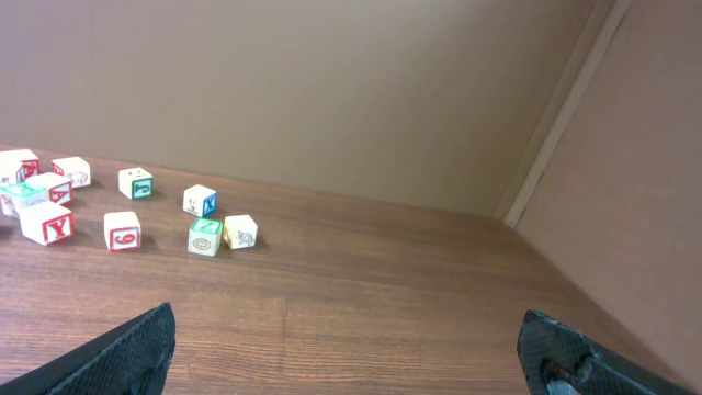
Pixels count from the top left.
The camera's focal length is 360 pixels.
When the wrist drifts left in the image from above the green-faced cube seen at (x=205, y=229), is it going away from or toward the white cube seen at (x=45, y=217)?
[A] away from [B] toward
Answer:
[B] toward
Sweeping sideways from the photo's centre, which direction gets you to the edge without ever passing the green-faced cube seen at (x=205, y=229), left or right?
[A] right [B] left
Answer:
[A] right
